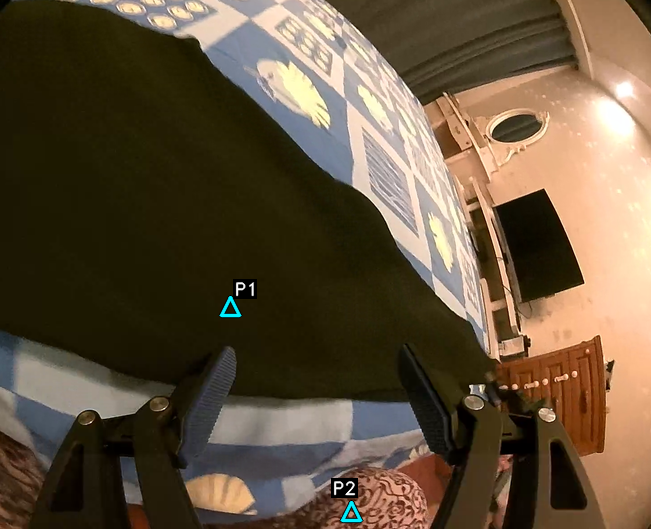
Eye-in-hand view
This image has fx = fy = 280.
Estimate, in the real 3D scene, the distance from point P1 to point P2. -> 226 millimetres
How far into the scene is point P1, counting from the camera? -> 145 millimetres
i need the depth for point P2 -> 181 millimetres
